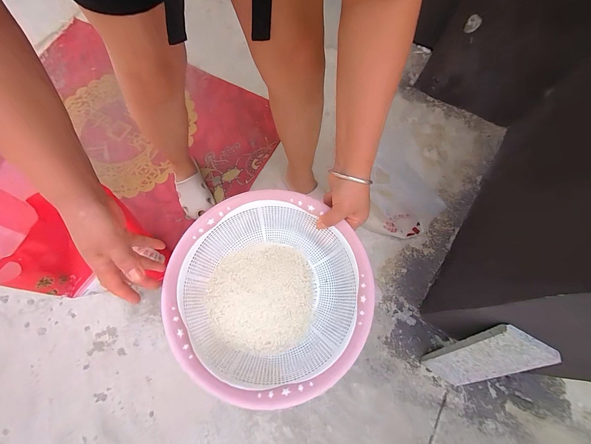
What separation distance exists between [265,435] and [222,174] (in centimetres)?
80.2

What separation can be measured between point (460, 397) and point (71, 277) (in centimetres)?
107.4

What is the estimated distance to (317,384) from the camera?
0.314m

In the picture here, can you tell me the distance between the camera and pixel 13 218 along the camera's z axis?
465 millimetres

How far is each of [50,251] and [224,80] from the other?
2.795 feet

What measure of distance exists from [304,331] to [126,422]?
606 millimetres

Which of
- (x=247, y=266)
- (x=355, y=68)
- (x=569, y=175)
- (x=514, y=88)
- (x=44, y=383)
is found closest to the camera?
(x=355, y=68)

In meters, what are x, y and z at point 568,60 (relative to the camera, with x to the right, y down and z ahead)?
(0.711, -0.420, 0.646)

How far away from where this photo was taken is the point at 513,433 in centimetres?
69.3

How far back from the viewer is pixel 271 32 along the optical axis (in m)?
0.419

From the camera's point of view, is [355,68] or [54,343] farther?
[54,343]

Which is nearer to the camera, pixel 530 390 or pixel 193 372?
pixel 193 372

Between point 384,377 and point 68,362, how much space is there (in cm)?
89.2

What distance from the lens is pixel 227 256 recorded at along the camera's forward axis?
0.445 metres

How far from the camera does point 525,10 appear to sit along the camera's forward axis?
711 mm

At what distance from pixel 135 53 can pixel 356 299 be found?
0.551 m

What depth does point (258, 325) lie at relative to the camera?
15.78 inches

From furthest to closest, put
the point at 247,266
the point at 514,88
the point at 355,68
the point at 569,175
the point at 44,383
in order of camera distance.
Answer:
1. the point at 514,88
2. the point at 44,383
3. the point at 569,175
4. the point at 247,266
5. the point at 355,68

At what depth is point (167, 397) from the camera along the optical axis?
2.208ft

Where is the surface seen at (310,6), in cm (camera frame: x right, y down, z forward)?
(2.3, -34.4, 39.7)

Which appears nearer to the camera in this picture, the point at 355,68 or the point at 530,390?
the point at 355,68

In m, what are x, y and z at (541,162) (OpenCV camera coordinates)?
(0.693, -0.168, 0.699)

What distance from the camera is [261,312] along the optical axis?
0.402m
